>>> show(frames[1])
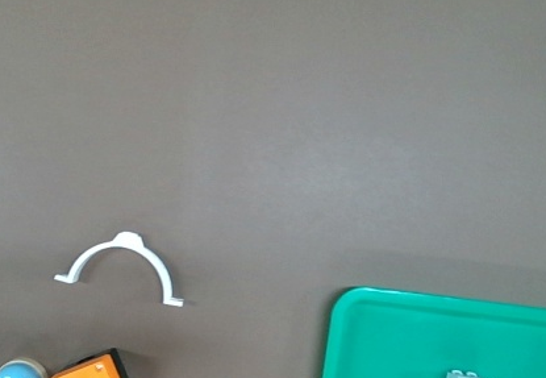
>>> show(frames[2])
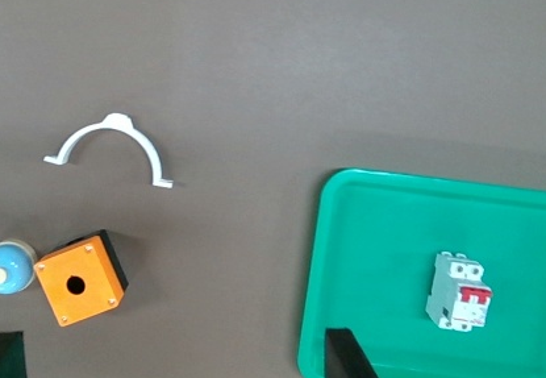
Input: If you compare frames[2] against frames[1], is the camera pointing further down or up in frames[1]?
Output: up
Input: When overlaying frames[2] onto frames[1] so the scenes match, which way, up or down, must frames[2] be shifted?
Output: down
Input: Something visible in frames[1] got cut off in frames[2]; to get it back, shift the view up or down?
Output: up
